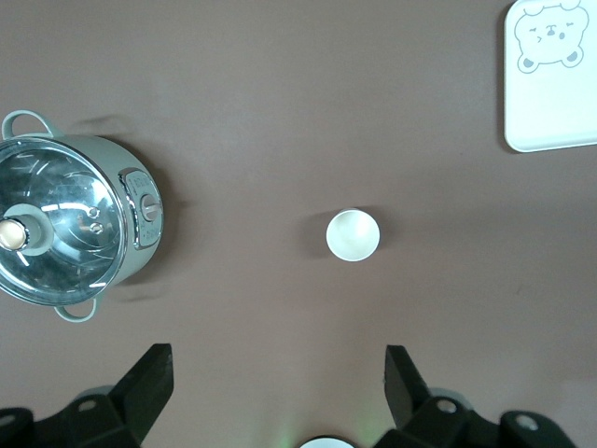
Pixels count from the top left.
### Find the depth of the spot at pixel x=232, y=139.
1: 35.4 cm 2: 59.1 cm
2

### 130 cm — is the spot at pixel x=333, y=35 closer than that to the camera?
1: Yes 2: No
1

### distance from camera to the spot at pixel x=272, y=392?
1: 222.7 cm 2: 402.2 cm 3: 68.3 cm 4: 123.3 cm
3

